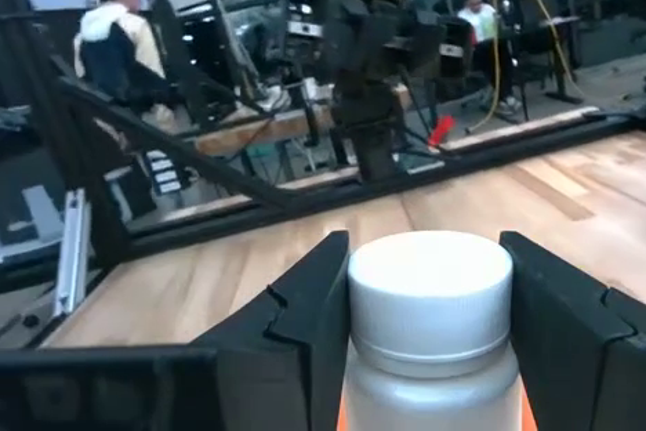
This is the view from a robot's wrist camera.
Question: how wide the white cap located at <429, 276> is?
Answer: 3.1 cm

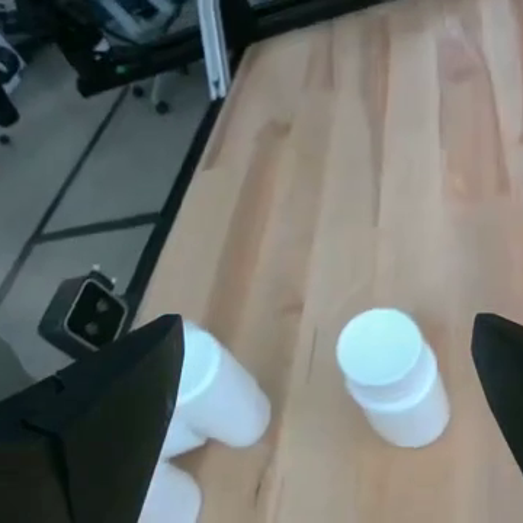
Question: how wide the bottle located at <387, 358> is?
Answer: 4.0 cm

